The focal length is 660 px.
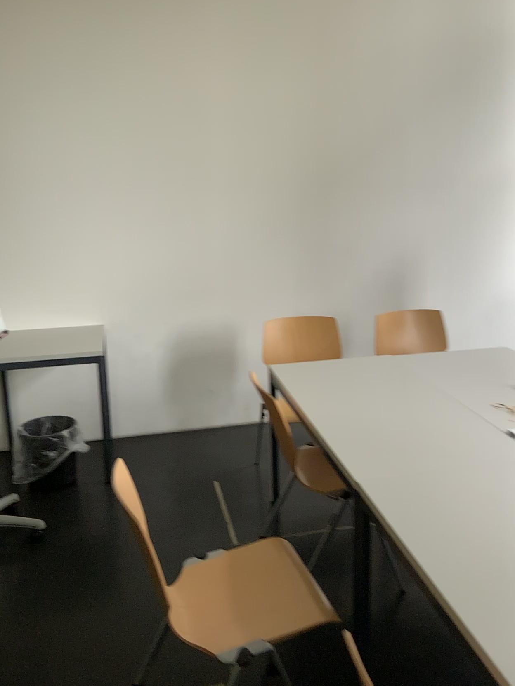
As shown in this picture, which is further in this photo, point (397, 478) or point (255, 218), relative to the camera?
point (255, 218)

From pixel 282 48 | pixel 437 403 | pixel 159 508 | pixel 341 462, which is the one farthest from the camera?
pixel 282 48

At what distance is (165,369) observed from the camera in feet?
13.4

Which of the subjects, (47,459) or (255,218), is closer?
(47,459)

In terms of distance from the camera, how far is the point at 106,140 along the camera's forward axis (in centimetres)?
367

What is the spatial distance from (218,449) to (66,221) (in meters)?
1.59

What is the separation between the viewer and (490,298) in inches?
174

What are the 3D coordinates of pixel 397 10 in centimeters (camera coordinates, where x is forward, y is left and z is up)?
(384, -83, 197)

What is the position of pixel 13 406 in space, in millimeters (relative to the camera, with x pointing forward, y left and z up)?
(3908, 1434, -374)

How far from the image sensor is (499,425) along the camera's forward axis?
2.28 m

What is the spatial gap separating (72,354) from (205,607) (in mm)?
2013

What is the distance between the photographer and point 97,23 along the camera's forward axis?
11.5 ft

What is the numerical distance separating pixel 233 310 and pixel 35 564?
1880 mm

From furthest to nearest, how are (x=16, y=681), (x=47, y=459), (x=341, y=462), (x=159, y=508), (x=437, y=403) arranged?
(x=47, y=459) → (x=159, y=508) → (x=437, y=403) → (x=16, y=681) → (x=341, y=462)

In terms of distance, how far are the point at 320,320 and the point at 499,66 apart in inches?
80.0

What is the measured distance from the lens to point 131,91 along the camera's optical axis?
3632 mm

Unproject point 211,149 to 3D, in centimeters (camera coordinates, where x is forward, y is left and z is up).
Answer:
(381, 27, 113)

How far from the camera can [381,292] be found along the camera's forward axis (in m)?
4.25

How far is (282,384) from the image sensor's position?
2.74 metres

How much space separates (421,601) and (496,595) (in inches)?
48.3

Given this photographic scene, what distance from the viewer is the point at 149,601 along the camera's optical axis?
2564 mm

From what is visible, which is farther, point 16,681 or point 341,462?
point 16,681

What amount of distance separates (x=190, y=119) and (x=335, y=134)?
0.88 m
